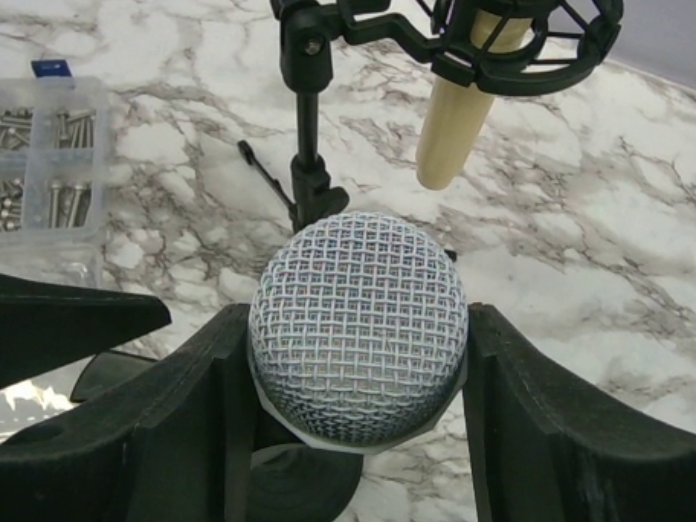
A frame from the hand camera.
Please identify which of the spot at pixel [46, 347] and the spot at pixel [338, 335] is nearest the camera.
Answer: spot at pixel [338, 335]
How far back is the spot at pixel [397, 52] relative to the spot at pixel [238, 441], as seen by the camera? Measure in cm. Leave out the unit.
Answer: 42.5
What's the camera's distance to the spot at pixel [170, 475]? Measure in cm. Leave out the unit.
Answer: 8.8
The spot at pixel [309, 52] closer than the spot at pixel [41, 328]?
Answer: no
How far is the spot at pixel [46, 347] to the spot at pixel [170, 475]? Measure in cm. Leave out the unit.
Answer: 11.0
